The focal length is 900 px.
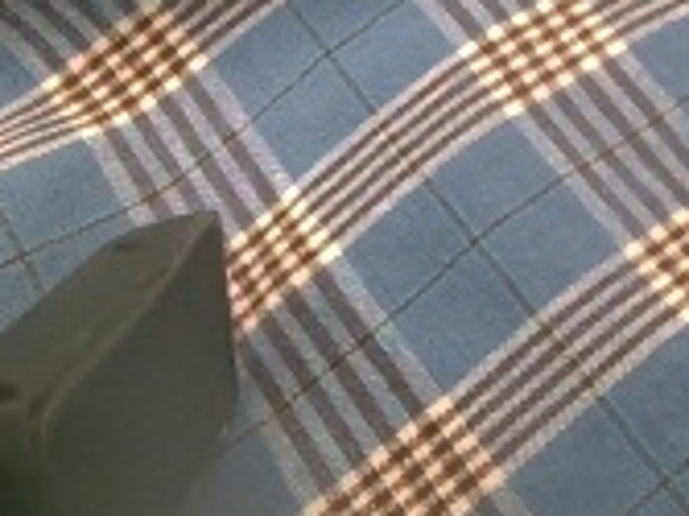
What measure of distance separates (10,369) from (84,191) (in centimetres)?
5.2

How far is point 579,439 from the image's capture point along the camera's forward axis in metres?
0.10

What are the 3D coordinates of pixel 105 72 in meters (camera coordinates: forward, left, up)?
(0.122, 0.030, 0.024)

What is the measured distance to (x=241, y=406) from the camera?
100mm

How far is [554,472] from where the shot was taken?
9.7 cm

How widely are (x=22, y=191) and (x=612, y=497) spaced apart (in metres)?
0.08

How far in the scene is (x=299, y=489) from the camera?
0.10m

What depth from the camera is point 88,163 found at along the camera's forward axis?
119 millimetres

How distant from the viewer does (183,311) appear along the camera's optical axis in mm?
84

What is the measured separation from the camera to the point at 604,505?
95 millimetres

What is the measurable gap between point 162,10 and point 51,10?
0.044ft

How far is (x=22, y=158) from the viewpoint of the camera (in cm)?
11.9

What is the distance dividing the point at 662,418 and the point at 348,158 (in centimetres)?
4.9

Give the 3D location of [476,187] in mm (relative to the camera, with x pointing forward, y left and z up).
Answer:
(110, -17, 9)

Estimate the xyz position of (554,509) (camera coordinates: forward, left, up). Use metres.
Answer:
(0.096, -0.023, -0.027)

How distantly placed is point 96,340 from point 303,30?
0.203 ft

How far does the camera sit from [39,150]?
0.12 m
